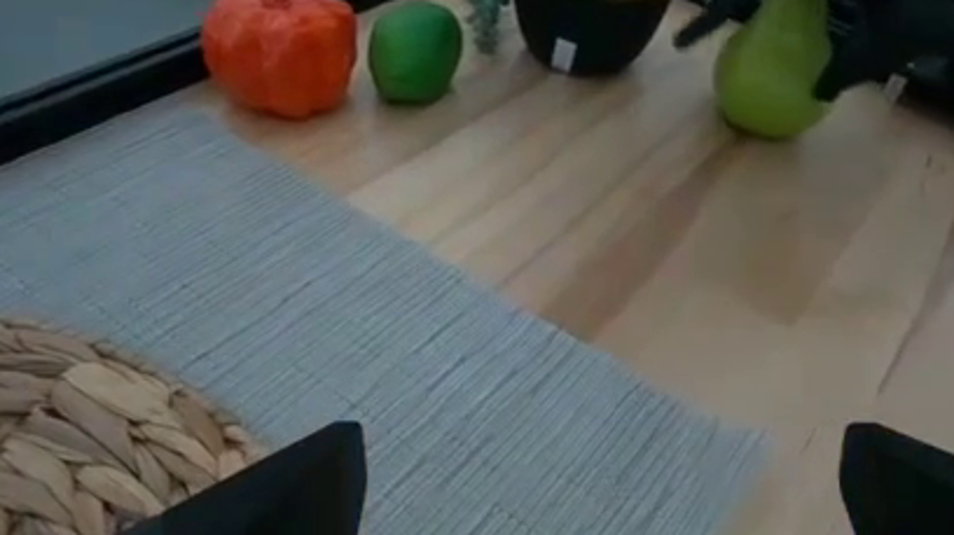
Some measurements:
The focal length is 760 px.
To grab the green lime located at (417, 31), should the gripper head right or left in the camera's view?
left
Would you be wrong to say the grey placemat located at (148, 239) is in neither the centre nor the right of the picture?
no
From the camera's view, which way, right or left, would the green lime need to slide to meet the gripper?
right
